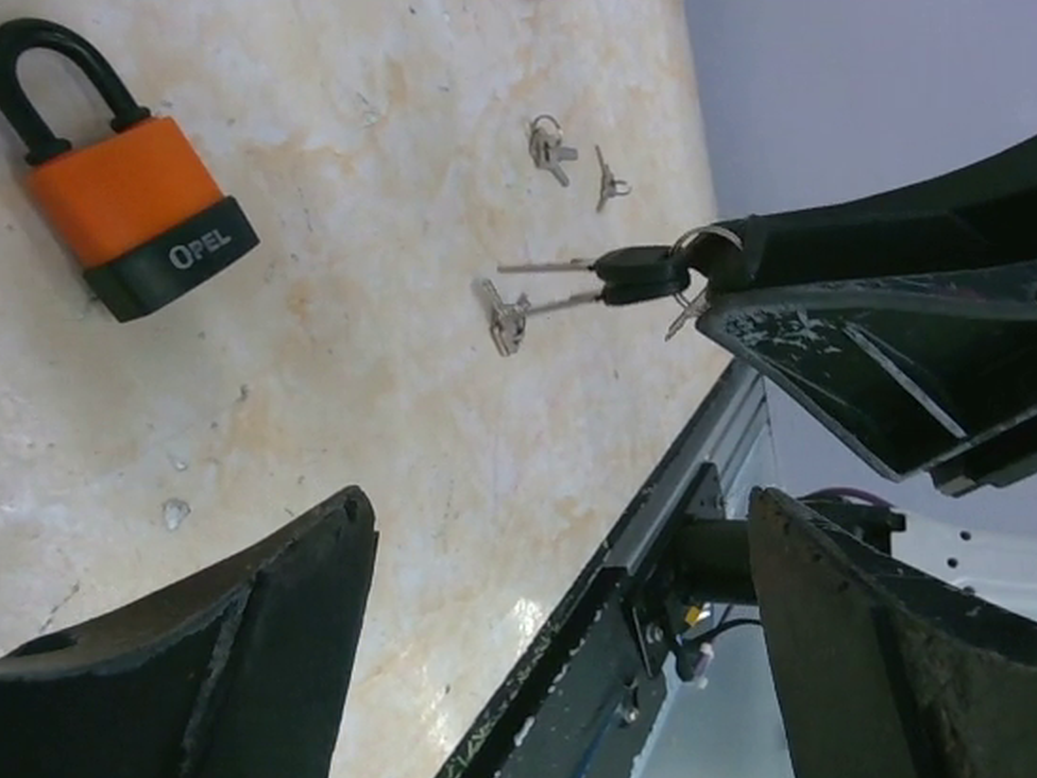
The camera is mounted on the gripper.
Prompt: Please tell me the depth of the orange padlock as seen from the camera.
Response: Its depth is about 190 millimetres.

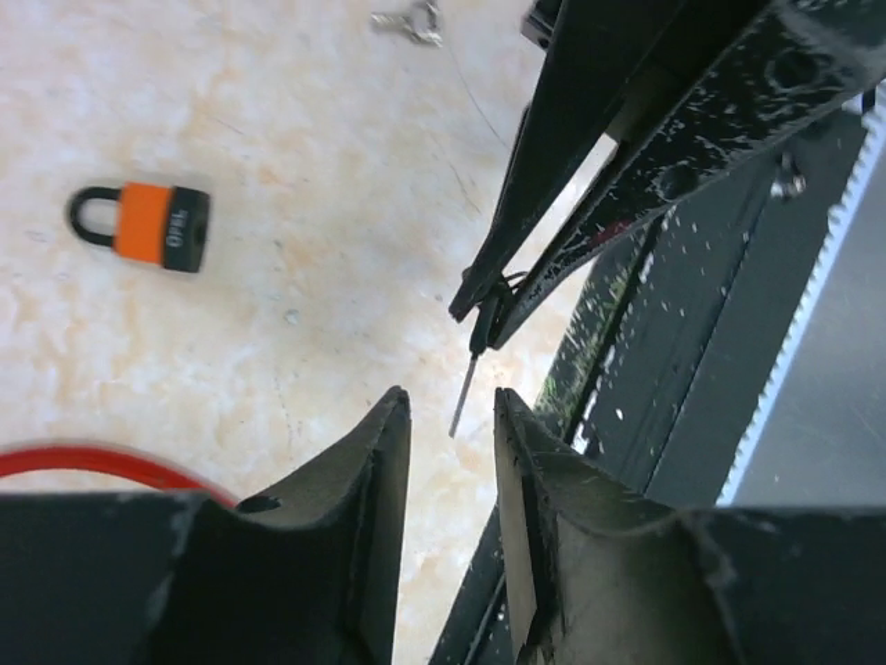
Prompt: Please tell me the depth of the key at (425, 33) as seen from the camera.
Response: Its depth is about 320 millimetres.

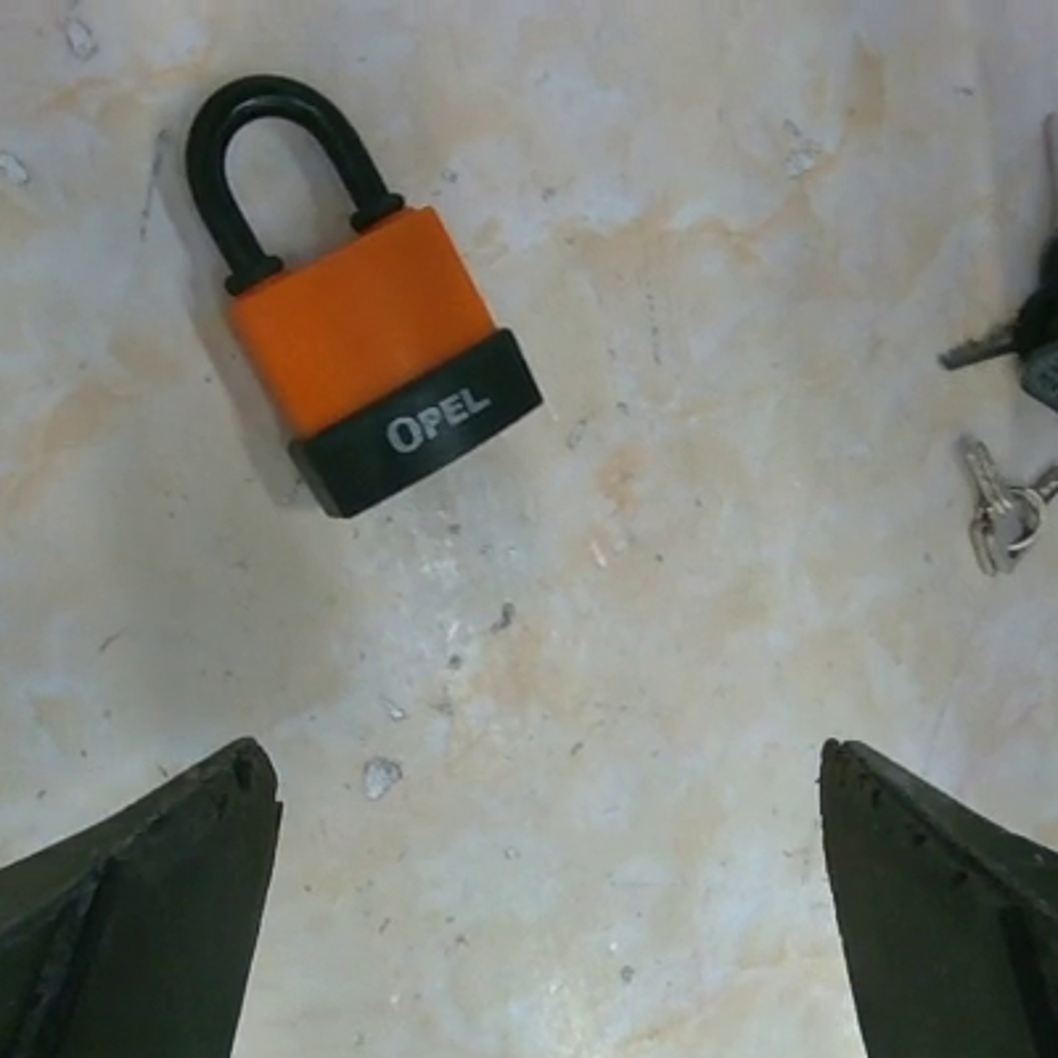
Prompt: Please tell me the depth of the orange padlock as seen from the camera.
Response: Its depth is about 180 millimetres.

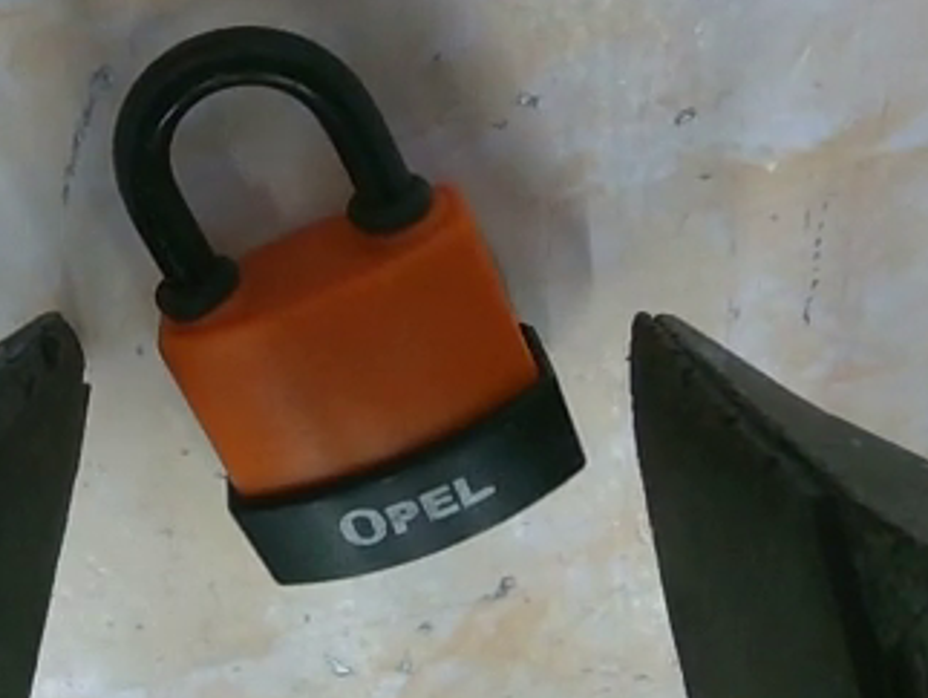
Prompt: Please tell me the depth of the orange padlock as seen from the camera.
Response: Its depth is about 137 millimetres.

